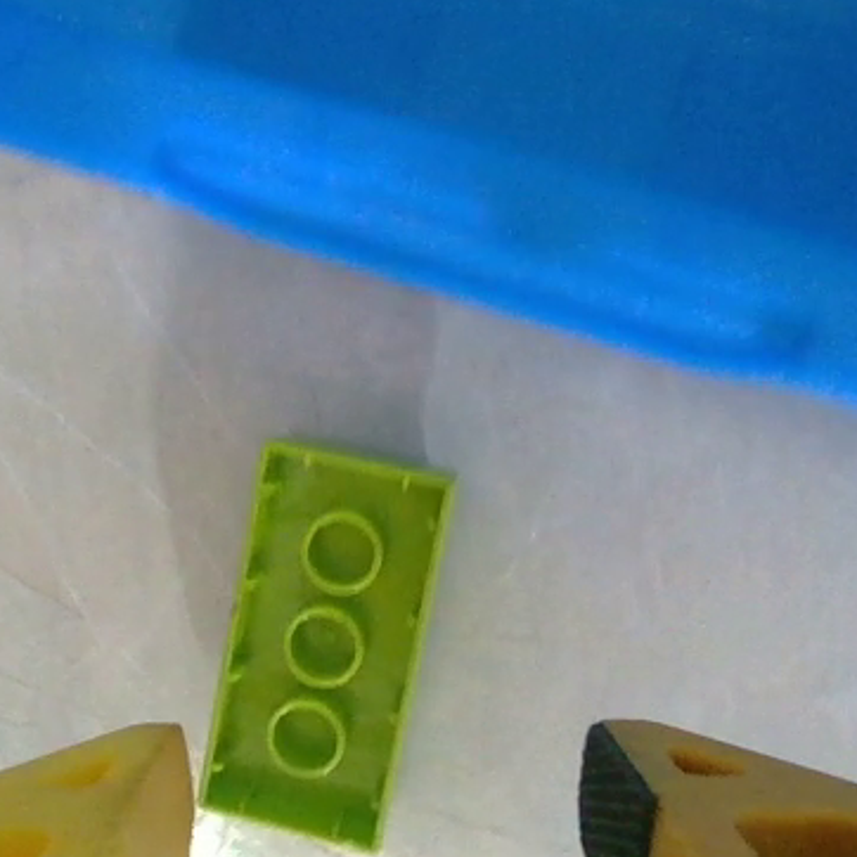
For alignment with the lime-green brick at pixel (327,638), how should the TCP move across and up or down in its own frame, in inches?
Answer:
0.4 left / 1.1 down
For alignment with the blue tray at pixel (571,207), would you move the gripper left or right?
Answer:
right
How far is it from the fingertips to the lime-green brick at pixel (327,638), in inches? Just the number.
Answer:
2.4
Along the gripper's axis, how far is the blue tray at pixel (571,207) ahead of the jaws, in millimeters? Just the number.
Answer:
32
